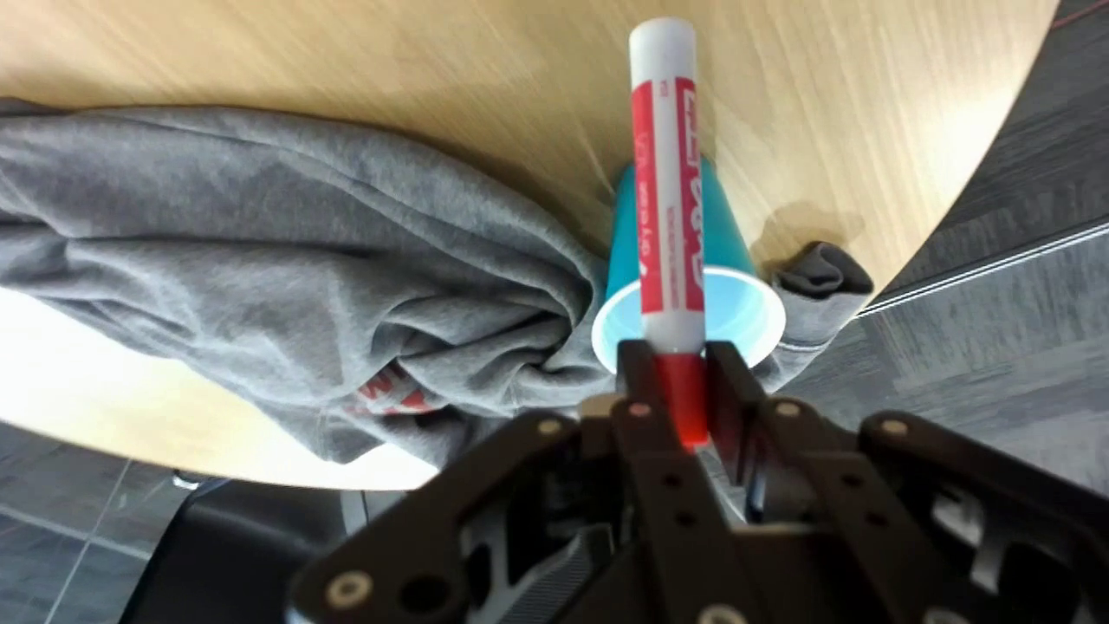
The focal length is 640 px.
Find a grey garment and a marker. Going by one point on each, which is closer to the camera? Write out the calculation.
Grey garment: pixel (290, 252), depth ≈ 38.5 cm
Marker: pixel (664, 37), depth ≈ 16.6 cm
Depths: 16.6 < 38.5
Closer: marker
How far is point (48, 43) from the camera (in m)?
0.331
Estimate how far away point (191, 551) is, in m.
1.348
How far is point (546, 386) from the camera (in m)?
0.390
